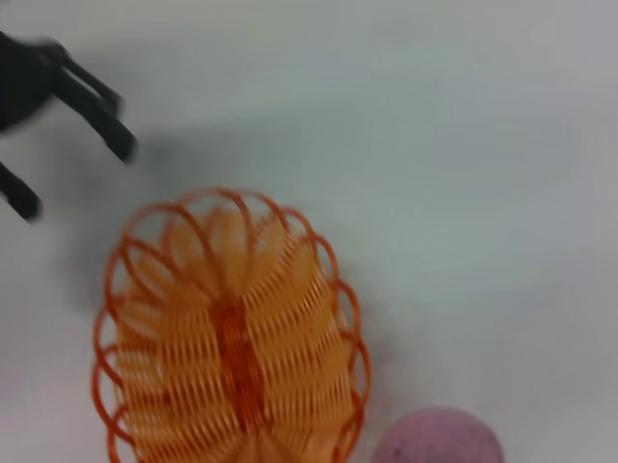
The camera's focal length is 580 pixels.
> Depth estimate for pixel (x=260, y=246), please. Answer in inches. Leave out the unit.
13.1
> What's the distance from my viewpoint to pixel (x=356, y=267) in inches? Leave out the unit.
13.5
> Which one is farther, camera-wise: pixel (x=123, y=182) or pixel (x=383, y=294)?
pixel (x=123, y=182)
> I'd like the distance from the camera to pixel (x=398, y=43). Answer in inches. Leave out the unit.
18.1
